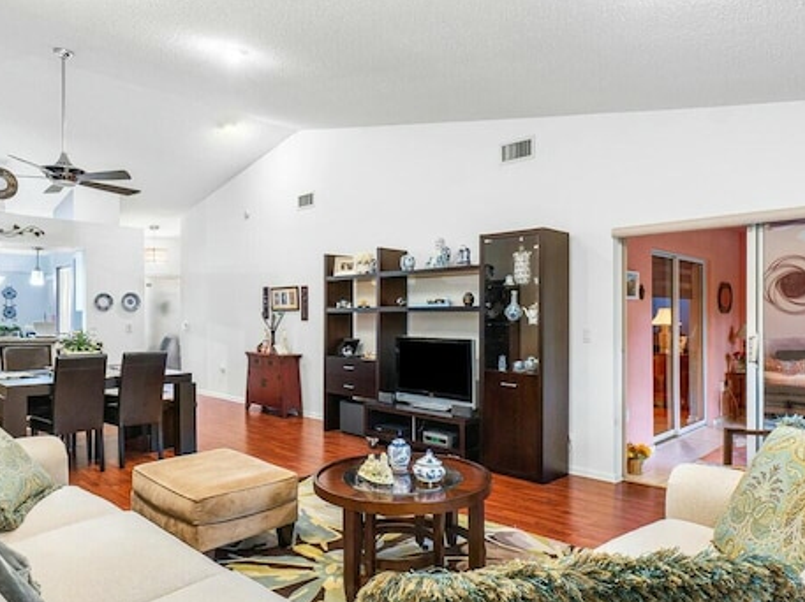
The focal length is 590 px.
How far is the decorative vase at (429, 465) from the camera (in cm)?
277.5
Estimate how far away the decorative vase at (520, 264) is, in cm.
470.9
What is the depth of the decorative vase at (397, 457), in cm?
289.8
